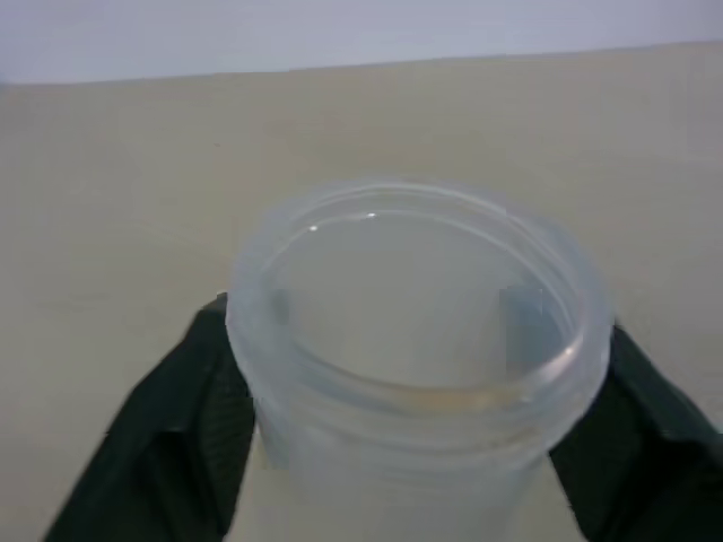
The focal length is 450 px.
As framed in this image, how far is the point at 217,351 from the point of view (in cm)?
6.8

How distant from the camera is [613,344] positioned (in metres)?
0.069

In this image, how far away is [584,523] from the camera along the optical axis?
0.071m

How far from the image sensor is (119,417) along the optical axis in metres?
0.061

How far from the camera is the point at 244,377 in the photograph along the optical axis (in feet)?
0.246

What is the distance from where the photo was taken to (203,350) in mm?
68

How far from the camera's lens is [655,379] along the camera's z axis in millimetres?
67
